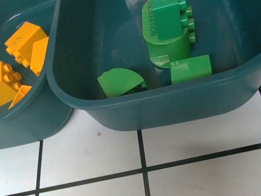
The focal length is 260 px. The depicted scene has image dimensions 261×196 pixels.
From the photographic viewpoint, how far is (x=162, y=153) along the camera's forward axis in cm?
20.2

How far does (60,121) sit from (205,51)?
0.145m

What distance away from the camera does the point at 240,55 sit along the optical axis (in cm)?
22.3

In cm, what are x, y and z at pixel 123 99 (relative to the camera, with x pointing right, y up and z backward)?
(-0.4, -0.1, -15.7)

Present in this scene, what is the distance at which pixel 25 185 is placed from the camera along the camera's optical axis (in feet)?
0.746

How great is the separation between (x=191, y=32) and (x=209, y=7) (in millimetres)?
47

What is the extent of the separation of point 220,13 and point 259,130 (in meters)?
0.123

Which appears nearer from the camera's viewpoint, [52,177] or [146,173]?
[146,173]

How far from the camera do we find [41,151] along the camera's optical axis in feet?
0.795

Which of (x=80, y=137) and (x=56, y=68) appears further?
(x=80, y=137)

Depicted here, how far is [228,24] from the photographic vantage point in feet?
0.803

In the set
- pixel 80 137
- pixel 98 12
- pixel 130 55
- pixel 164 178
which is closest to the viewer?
pixel 164 178

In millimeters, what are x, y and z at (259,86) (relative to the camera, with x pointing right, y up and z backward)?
(93, 8, -191)

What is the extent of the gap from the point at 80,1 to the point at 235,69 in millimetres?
194

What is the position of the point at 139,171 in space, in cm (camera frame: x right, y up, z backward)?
(0.7, -5.8, -20.0)

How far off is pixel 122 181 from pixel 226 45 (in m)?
0.146

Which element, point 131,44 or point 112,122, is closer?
point 112,122

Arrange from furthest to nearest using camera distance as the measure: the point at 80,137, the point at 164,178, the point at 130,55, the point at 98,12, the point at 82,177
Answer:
the point at 98,12 → the point at 130,55 → the point at 80,137 → the point at 82,177 → the point at 164,178

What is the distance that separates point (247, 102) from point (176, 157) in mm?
68

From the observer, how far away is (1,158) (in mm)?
255

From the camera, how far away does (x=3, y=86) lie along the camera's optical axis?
0.893ft

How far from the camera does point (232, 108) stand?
190 millimetres

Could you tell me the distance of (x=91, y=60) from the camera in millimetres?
261
